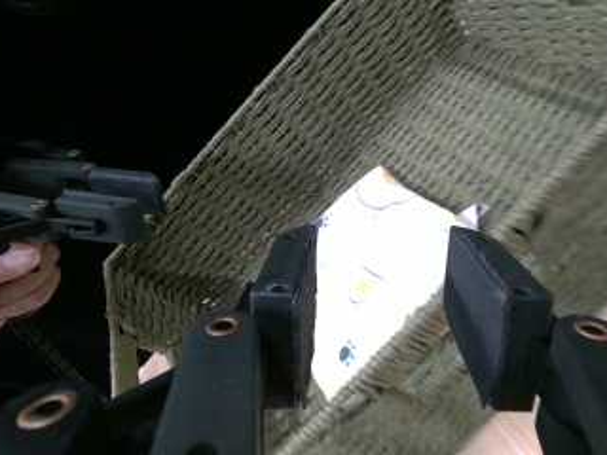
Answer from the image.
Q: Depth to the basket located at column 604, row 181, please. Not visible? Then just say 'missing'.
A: 15.3 centimetres
